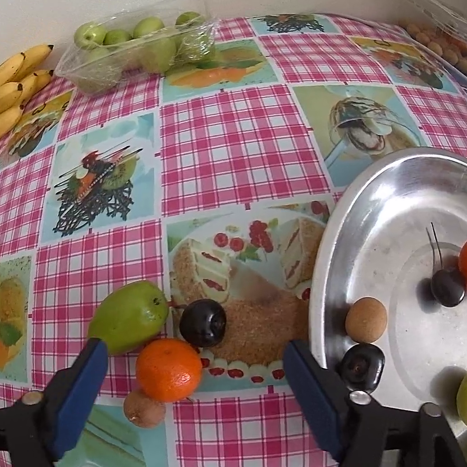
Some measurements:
Question: If the green fruit @ x=129, y=315's image x-coordinate (increasing rightward) were mistakenly reported using the dark plum's, would the value be too small or too large?
[a] too large
[b] too small
Answer: [a] too large

Question: In an unmirrored copy of the camera image, which side of the green fruit @ x=129, y=315 would the dark plum appear on: right or left?
[a] right
[b] left
Answer: [a] right

Question: Which side should I shove the brown fruit @ x=144, y=409 from, right or left, so it slides out of the frame across the more distant side edge?
[a] right
[b] left
Answer: [b] left

